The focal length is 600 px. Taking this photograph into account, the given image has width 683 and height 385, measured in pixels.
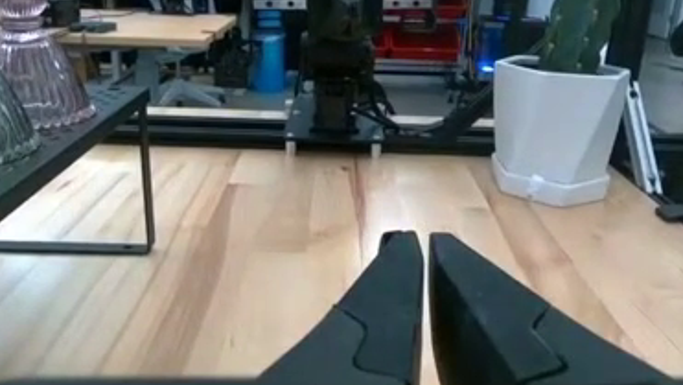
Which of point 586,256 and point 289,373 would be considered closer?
point 289,373

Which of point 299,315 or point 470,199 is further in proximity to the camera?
point 470,199

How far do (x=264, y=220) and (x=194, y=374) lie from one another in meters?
0.22

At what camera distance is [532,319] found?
0.07 m

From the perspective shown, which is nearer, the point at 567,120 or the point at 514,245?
the point at 514,245

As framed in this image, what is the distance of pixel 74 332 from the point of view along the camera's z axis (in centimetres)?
40.6

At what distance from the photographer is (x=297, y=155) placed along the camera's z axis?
0.75 meters

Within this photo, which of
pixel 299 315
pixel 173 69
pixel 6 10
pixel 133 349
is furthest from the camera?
pixel 173 69

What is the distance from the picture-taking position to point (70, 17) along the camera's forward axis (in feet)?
7.02

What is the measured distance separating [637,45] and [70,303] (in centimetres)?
63.7

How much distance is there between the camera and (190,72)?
2630mm

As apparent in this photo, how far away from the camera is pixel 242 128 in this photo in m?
0.81

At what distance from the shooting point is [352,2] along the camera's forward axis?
529 mm

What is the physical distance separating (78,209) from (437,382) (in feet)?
1.27

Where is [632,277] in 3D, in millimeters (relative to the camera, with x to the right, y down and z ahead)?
(245, 71, 492)

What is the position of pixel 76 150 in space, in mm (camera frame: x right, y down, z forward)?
(-149, -24, 344)

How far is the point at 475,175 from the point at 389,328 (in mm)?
648

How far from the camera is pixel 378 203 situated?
0.61 metres

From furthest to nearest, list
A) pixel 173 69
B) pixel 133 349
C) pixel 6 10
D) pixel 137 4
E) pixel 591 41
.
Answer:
pixel 137 4 → pixel 173 69 → pixel 591 41 → pixel 133 349 → pixel 6 10

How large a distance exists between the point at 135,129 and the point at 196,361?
46.7cm

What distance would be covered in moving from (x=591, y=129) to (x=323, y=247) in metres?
0.30

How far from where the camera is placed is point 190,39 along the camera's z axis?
6.673 feet

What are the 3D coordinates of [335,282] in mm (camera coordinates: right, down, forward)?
(-4, 70, 473)
